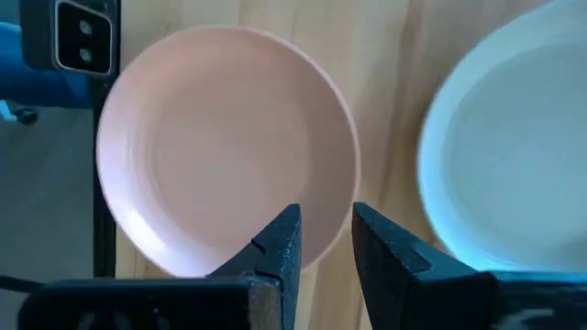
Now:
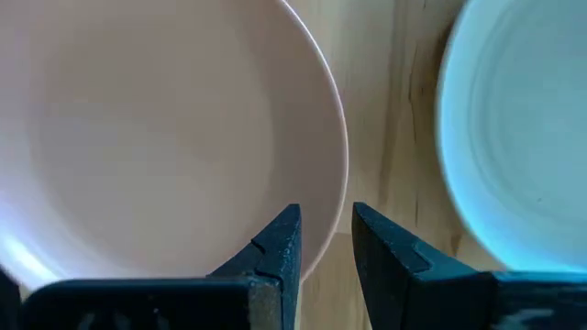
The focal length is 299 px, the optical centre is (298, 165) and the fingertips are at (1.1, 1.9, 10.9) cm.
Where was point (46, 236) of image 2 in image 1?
[155, 221]
